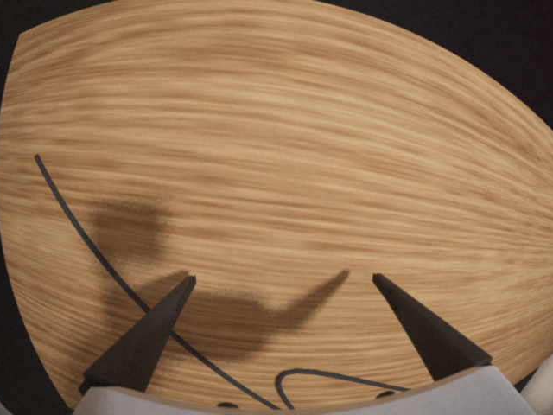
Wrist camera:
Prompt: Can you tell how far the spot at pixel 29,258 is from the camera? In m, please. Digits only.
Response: 0.139

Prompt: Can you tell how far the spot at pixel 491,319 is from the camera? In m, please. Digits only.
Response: 0.187

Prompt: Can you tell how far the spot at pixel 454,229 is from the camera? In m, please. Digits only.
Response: 0.158

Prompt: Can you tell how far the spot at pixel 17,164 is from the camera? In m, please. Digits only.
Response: 0.123

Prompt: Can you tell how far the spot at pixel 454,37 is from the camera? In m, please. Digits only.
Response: 0.672

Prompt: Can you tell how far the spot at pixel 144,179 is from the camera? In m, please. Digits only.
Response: 0.136

